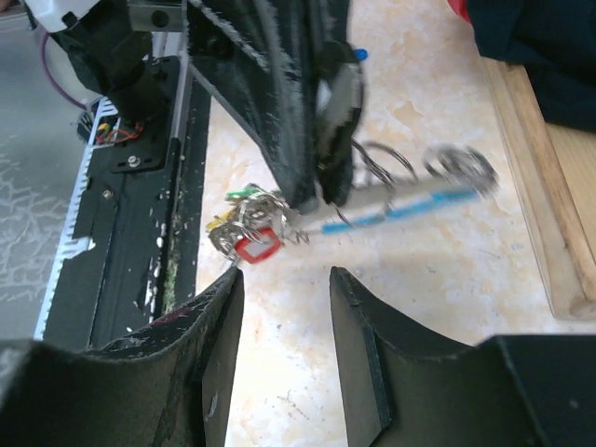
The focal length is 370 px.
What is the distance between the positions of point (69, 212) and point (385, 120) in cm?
38.8

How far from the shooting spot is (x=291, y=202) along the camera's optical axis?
0.315 ft

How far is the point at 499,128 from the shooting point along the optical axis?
1.278ft

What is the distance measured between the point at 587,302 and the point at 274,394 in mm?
250

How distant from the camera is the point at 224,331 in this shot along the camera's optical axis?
10.3 cm

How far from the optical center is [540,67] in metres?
0.364

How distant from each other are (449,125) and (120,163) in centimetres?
39.1

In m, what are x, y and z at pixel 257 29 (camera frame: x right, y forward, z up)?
(-0.011, 0.099, 0.054)

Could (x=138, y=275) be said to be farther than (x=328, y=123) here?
Yes

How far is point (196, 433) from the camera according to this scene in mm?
80

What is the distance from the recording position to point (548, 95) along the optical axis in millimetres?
365

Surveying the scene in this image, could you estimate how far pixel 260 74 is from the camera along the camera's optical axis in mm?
106

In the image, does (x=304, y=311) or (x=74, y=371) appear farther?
(x=304, y=311)

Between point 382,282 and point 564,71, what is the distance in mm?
283

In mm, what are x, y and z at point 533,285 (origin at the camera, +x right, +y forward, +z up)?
(205, 315, -51)

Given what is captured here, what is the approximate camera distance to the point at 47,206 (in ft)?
1.448

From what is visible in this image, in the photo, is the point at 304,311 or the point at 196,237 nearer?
the point at 304,311
